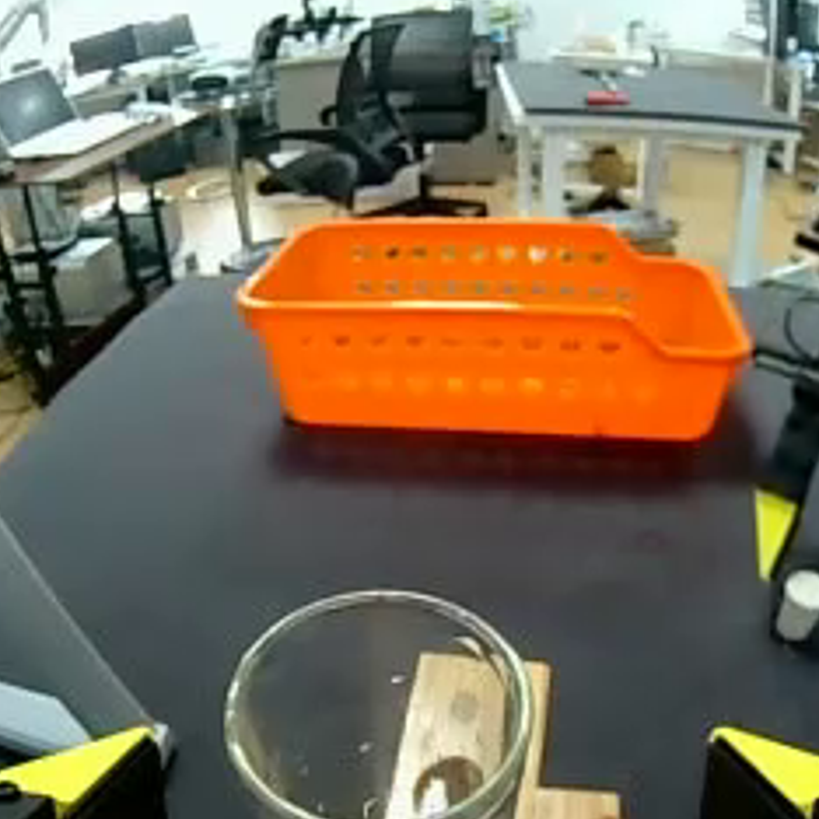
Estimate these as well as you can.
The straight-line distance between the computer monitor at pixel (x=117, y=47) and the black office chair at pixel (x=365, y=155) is 3.997 meters.
